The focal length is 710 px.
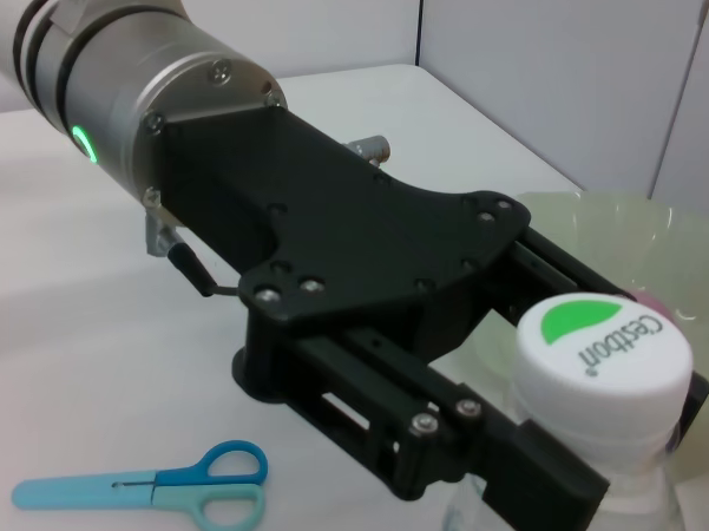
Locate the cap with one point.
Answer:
(602, 359)

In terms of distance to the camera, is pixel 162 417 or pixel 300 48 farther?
pixel 300 48

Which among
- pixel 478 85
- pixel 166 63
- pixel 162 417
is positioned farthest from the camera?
pixel 478 85

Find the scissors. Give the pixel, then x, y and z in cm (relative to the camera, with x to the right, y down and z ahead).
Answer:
[164,496], at (-9.4, 11.4, 35.8)

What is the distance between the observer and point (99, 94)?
215mm

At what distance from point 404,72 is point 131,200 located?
1.255 feet

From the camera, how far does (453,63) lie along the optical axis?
30.92 inches

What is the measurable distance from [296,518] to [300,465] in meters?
0.031

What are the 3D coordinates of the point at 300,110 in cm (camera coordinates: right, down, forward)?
(-5.6, -16.1, 74.2)

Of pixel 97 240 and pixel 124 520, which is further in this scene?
pixel 97 240

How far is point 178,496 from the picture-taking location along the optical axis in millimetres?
359

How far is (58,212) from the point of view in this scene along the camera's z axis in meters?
0.570

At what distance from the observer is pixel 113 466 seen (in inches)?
14.83

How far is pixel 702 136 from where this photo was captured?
484 millimetres

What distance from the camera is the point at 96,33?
0.714 feet

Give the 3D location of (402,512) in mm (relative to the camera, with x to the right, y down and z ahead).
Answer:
(24, 123, 358)

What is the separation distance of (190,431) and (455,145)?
0.403 metres

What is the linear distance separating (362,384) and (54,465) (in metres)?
0.293

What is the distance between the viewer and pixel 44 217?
1.850 ft
